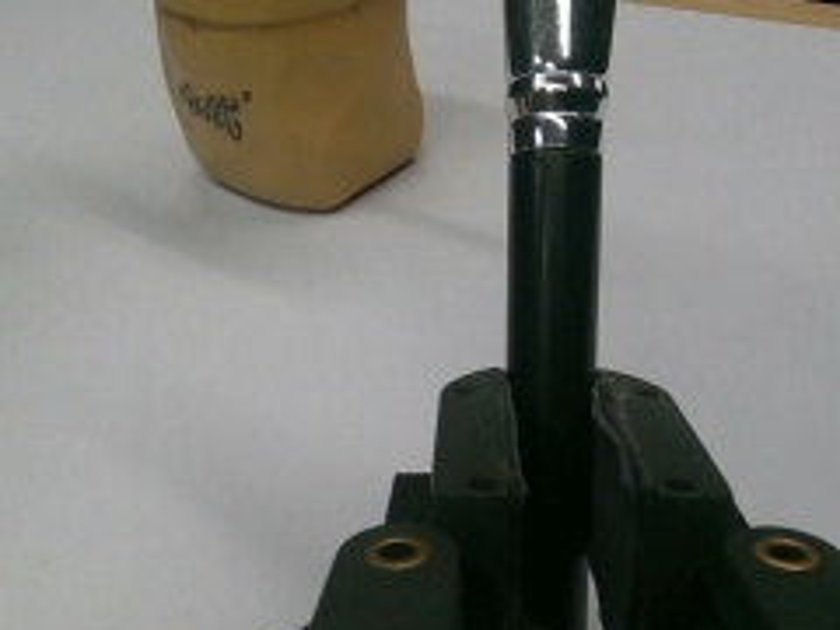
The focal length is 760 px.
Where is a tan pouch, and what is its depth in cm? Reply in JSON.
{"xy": [292, 82], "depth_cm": 21.5}
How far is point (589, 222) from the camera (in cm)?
8.4
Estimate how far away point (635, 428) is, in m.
0.083
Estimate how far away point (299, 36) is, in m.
0.208
